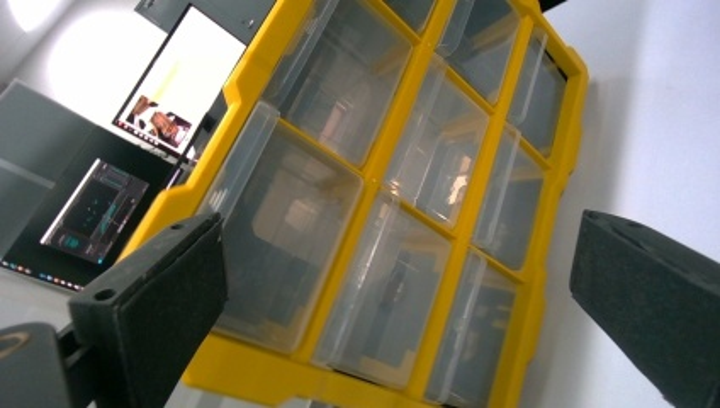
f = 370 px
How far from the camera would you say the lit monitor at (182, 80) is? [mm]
1588 millimetres.
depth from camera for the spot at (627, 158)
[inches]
13.2 inches.
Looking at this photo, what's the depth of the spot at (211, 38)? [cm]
162.1 centimetres.
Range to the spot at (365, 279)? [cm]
23.1 centimetres.
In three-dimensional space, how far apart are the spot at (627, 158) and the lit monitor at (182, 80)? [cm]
168.4 centimetres.
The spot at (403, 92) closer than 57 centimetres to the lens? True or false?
True.
